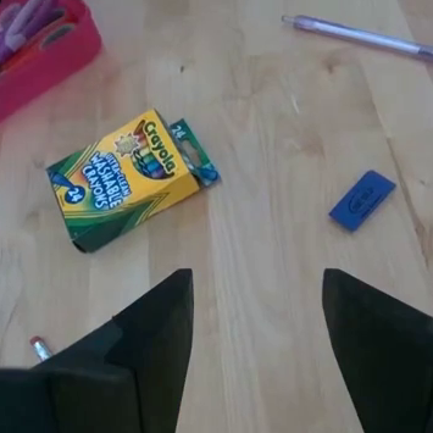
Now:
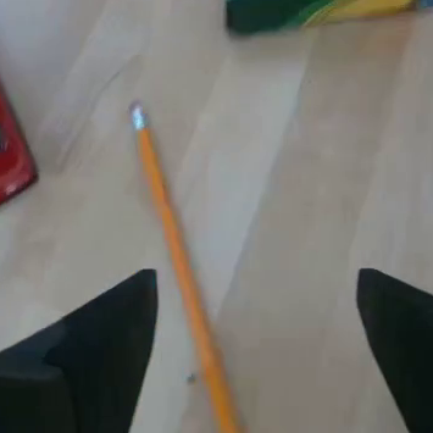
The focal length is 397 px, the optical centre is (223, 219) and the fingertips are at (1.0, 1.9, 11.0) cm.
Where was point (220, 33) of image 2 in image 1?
[79, 253]
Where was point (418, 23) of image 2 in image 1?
[211, 193]
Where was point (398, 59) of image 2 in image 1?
[206, 225]
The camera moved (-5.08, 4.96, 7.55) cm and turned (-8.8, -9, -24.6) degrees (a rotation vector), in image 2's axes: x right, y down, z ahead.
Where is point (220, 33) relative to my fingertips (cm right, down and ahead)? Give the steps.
In image 1: (79, 253)
Lens distortion: small
Corrected for the turn = (79, 253) rotated by (8.8, 9, 24.6) degrees = (155, 145)
Shift in y = 145 - 33 = 112 px
Pixels from centre = 145 - 219 = -74 px
Depth = (focal length · move down - pixels from centre · move ahead) / shift = (397 · 4.96 - (-74) · 7.55) / 112 = (1969.12 - (-558.7)) / 112 = 2527.82 / 112 = 22.6 cm
Right of the camera = (x - centre x) · depth / focal length = (220 - 223) · 22.6 / 397 = -0.2 cm
Down from the camera = (y - centre y) · depth / focal length = (33 - 219) · 22.6 / 397 = -10.6 cm
Offset = (right, down, depth) - fingertips = (-0.2, -10.6, 22.6) - (1.0, 1.9, 11.0) = (-1.2, -12.5, 11.6) cm
Between the fingers? no
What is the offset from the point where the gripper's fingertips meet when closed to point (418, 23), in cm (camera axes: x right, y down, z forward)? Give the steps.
In image 1: (211, 193)
Lens distortion: small
Corrected for the turn = (211, 193) rotated by (8.8, 9, 24.6) degrees = (298, 143)
Shift in x = 298 - 418 = -120 px
Pixels from centre = 298 - 223 = 75 px
Depth = (focal length · move right - pixels from centre · move ahead) / shift = (397 · (-5.08) - 75 · 7.55) / (-120) = (-2016.76 - 566.25) / (-120) = -2583.01 / (-120) = 21.5 cm
Right of the camera ≈ 10.8 cm
Down from the camera ≈ -10.8 cm
Offset = (right, down, depth) - fingertips = (10.8, -10.8, 21.5) - (1.0, 1.9, 11.0) = (9.8, -12.7, 10.5) cm
Between the fingers? no
